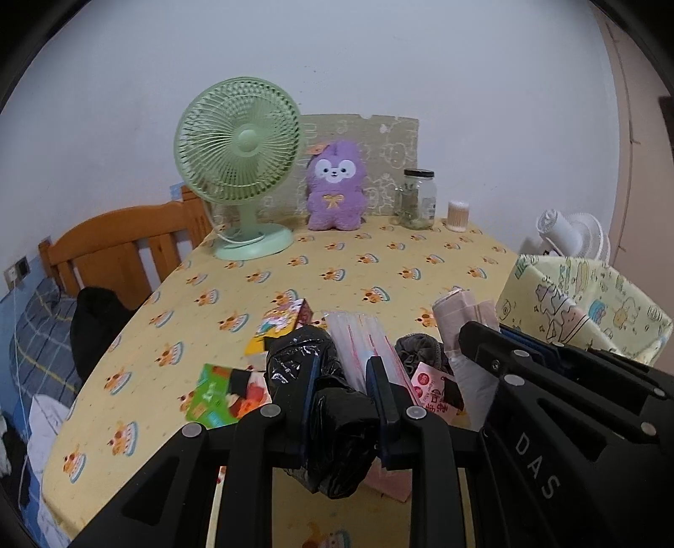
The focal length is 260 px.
The 3D distance between the green fan at [240, 169] and the purple plush at [335, 186] comes to 10 inches.
distance from the crumpled black plastic bag at [333, 422] to the grey cloth at [421, 350] is roughly 5 inches
The depth of the green fan at [240, 169] is 14 inches.
The depth of the cotton-swab tub at [458, 216] is 22 inches.
The vector from the cotton-swab tub at [458, 216] to the pink packet at [434, 394] has a length of 21 inches.
Along the optical axis, the purple plush at [335, 186] is offset behind the crumpled black plastic bag at [333, 422] by 18 inches.
Going straight from pixel [215, 98] to pixel [515, 393] covers 18 inches.
From pixel [224, 248] to pixel [153, 269] it is 17 inches.
